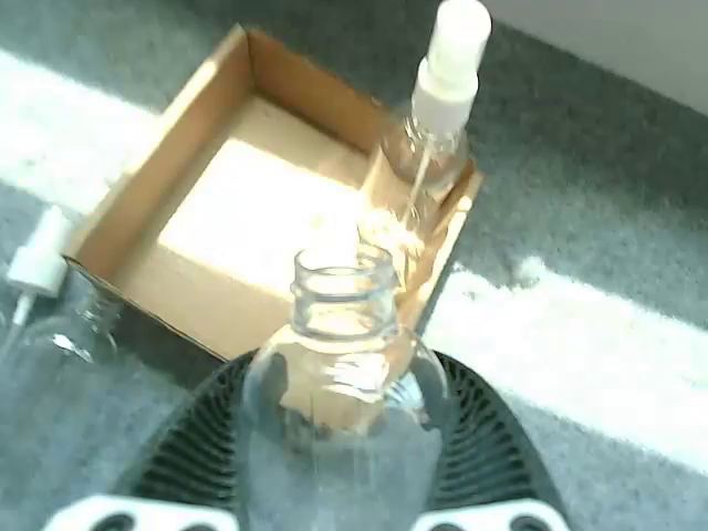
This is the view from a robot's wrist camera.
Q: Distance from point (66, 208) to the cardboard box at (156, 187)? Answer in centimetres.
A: approx. 5.4 cm
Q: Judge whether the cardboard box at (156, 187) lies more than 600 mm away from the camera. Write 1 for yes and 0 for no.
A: 0
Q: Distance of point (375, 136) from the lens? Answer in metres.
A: approx. 0.289 m
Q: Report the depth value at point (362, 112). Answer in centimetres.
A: approx. 27.9 cm
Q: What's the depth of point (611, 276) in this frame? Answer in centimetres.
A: approx. 31.7 cm
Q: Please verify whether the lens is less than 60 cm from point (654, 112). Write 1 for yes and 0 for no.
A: 1
